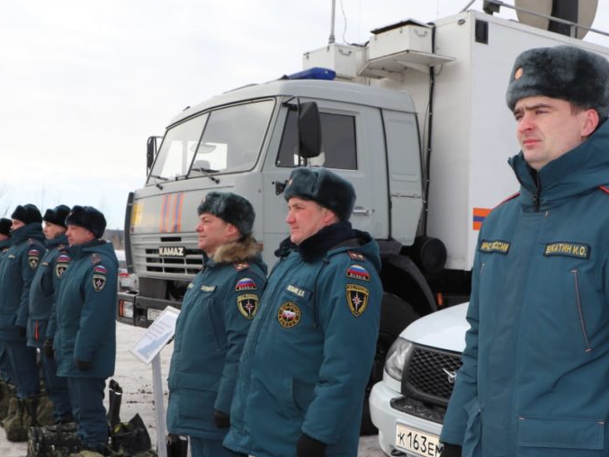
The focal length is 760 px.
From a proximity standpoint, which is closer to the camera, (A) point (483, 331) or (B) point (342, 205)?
(A) point (483, 331)

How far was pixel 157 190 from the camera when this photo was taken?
6906 millimetres

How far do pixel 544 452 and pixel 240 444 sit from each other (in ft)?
4.51

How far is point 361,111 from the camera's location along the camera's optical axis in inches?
256

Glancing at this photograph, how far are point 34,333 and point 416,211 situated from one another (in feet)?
11.0

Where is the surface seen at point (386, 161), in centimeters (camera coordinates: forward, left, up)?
(654, -69, 57)

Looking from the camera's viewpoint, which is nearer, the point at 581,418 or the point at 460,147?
the point at 581,418

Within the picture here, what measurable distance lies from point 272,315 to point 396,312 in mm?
3517

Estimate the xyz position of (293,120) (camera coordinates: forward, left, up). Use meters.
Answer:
(6.13, 0.09, 0.87)

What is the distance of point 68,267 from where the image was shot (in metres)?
5.41

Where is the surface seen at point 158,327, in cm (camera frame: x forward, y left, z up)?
(414, 81, -55)

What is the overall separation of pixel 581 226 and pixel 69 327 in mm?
4068

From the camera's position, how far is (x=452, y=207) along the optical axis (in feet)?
21.9

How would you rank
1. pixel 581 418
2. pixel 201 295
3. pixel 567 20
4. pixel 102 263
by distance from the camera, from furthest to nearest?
pixel 567 20 > pixel 102 263 > pixel 201 295 > pixel 581 418

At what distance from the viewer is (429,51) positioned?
21.9ft

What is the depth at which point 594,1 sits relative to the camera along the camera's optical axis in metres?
8.32

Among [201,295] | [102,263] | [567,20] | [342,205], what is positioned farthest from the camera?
[567,20]

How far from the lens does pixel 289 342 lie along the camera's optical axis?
2869 millimetres

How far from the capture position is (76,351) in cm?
486

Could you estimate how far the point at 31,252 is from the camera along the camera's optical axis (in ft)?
21.2

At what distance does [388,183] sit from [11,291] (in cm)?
340

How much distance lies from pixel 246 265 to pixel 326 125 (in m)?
2.88
